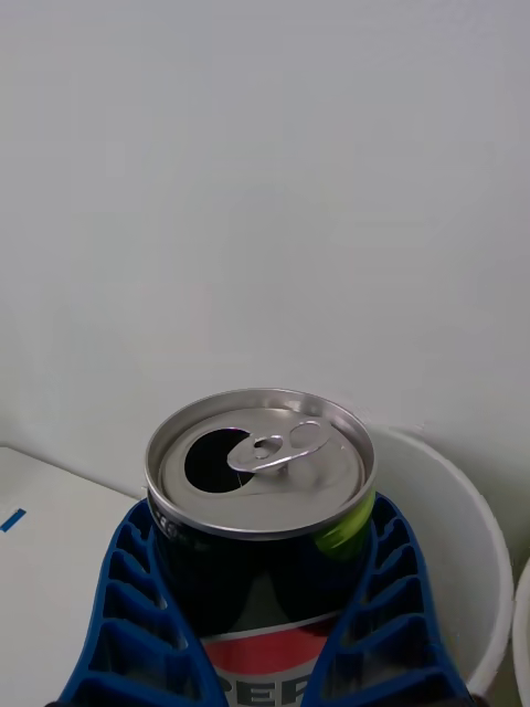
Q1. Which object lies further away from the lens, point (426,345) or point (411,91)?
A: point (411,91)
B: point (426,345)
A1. B

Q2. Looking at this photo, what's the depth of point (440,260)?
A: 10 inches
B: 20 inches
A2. A

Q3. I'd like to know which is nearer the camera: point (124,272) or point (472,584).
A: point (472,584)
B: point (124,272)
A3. A

